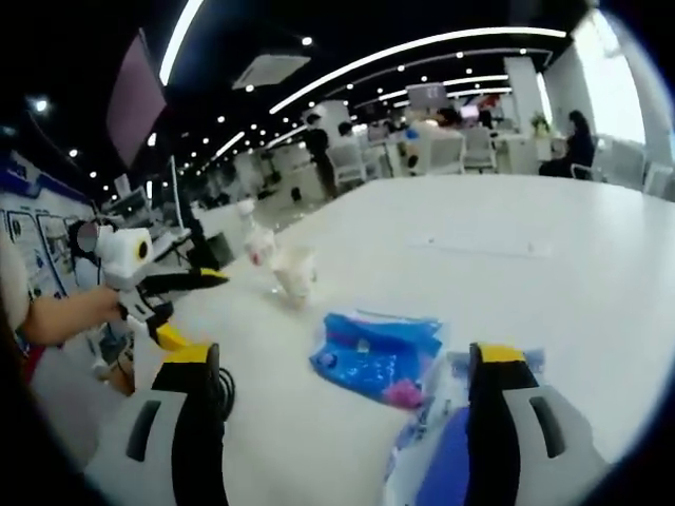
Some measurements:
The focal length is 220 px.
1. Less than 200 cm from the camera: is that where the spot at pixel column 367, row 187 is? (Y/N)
Y
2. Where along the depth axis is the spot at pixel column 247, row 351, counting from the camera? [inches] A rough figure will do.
about 11 in
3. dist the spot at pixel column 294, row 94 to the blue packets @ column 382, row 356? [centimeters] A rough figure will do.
about 493 cm
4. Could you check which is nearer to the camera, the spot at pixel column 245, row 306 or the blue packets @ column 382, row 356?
the blue packets @ column 382, row 356
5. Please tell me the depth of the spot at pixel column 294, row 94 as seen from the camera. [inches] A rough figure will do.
about 147 in
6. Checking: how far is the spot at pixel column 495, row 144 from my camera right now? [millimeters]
about 2099 mm
